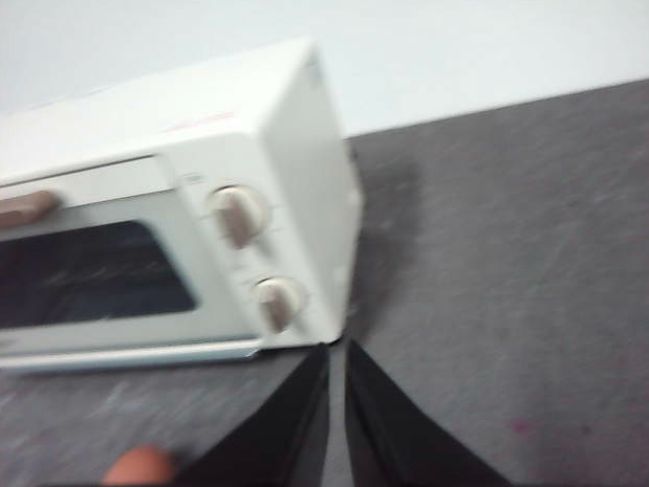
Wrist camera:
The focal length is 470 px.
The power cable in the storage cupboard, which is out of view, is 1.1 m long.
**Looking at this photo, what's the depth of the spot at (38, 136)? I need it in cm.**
37.0

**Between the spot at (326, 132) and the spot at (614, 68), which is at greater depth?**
spot at (614, 68)

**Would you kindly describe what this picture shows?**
A blurry view of a white toaster oven with two dials and a handle on a dark grey surface, with dark gripper fingers and part of a rounded orange-brown object at the bottom.

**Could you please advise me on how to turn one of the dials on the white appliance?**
Grip its raised ridge and twist gently.

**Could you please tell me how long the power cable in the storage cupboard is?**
1.1 m

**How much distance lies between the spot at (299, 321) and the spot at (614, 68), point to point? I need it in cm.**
59.3

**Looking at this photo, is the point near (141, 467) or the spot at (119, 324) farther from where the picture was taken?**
spot at (119, 324)

